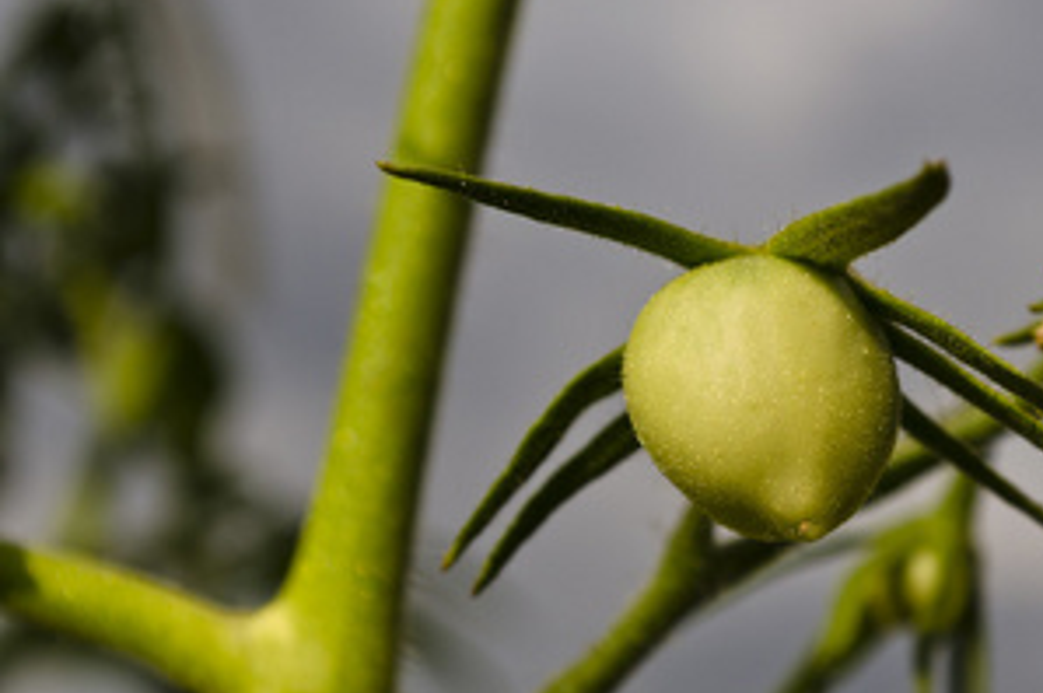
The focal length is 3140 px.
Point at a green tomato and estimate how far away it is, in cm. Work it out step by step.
Location: (764, 397)
Edge pixels: (684, 278), (848, 516)
Apparent span = √((848 − 684)² + (516 − 278)²) = 289 px
Real span ≈ 1.5 cm
Distance from the camera = focal length × real span / apparent span = 3140 × 1.5 / 289 = 16.3 cm
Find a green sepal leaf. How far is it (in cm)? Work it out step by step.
Location: (579, 215)
Edge pixels: (379, 166), (750, 250)
Apparent span = √((750 − 379)² + (250 − 166)²) = 380 px
Real span ≈ 2.0 cm
Distance from the camera = focal length × real span / apparent span = 3140 × 2.0 / 380 = 16.5 cm
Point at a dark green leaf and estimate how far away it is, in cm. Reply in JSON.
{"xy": [988, 369], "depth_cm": 16.6}
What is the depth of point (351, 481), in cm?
21.4
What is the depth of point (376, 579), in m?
0.214
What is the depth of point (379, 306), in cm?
21.7
